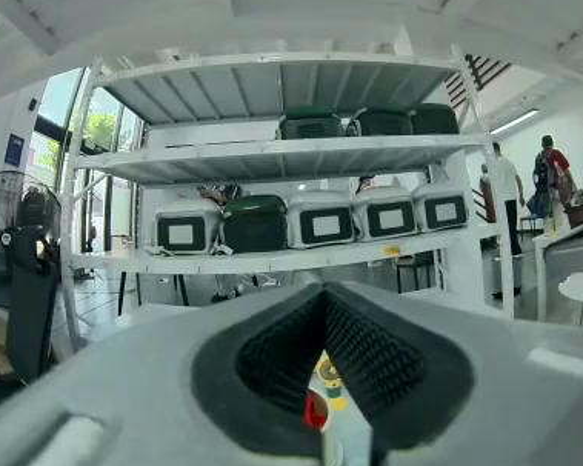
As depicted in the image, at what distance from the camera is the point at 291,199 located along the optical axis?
1.018m

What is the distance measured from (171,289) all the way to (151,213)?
2256mm

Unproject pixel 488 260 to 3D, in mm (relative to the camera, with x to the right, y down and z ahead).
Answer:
(2867, 580, 2810)

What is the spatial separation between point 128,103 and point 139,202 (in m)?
0.619

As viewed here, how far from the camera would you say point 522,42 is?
1.282 m

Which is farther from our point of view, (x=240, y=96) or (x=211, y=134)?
(x=211, y=134)

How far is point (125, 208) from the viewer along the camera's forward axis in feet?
16.647

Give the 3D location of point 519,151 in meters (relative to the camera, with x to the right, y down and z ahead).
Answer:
(4.848, -1.442, 3.343)

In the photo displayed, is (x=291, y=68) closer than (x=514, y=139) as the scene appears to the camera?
Yes

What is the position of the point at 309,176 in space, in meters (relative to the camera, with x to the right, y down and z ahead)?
(0.111, -0.350, 1.397)

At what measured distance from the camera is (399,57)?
78.6 cm

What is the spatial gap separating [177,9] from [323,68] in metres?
1.521

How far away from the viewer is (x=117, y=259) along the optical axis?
0.841 meters

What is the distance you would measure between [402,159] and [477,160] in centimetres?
488.4

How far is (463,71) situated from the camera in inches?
30.83

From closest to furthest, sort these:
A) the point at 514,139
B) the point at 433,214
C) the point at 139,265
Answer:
the point at 139,265 → the point at 433,214 → the point at 514,139

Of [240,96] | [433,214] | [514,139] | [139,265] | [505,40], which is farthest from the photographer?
[514,139]

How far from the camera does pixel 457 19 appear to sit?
114.3cm

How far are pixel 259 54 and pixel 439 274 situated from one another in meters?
1.665

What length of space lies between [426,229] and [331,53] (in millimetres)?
928

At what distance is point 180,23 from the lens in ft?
4.201

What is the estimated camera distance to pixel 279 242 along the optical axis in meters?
1.014

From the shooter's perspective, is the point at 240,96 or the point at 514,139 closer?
the point at 240,96
